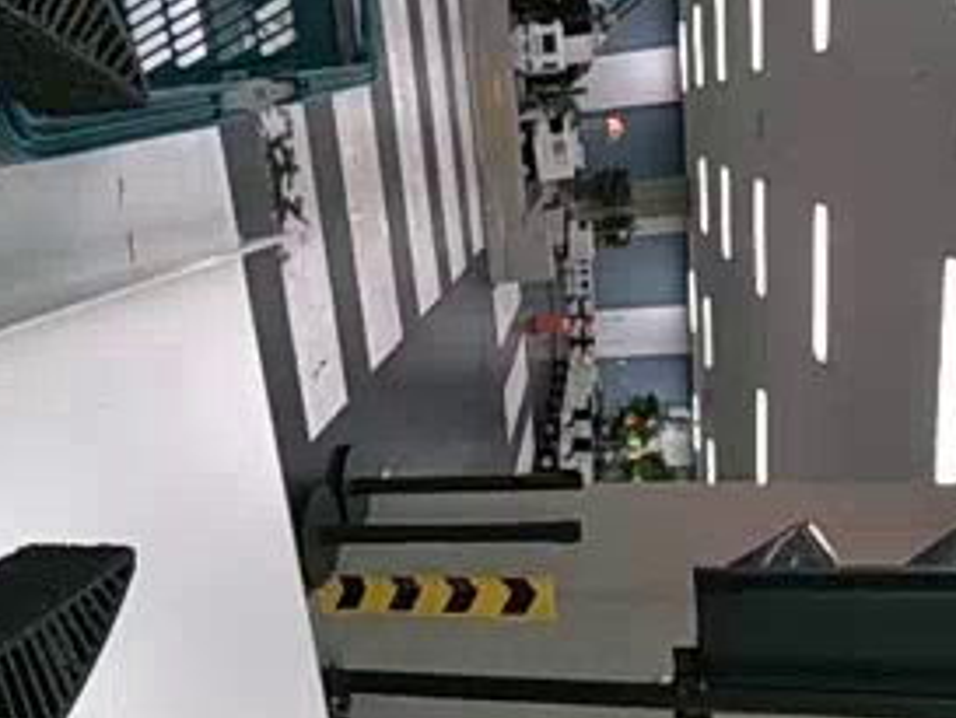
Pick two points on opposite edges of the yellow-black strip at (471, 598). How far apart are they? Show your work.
Physical span ≈ 77.0 cm
Endpoints: (323, 598), (555, 598)
Span in pixels = 555 − 323 = 232 px
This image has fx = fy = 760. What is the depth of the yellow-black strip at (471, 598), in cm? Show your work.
Distance from the camera = focal length × physical span ÷ span in pixels = 760 × 77.0 ÷ 232 = 252.2 cm
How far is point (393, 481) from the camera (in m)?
2.865
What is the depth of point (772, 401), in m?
7.804
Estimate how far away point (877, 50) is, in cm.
454.7
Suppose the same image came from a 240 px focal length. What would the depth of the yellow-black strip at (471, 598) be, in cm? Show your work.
Distance from the camera = focal length × physical span ÷ span in pixels = 240 × 77.0 ÷ 232 = 79.7 cm
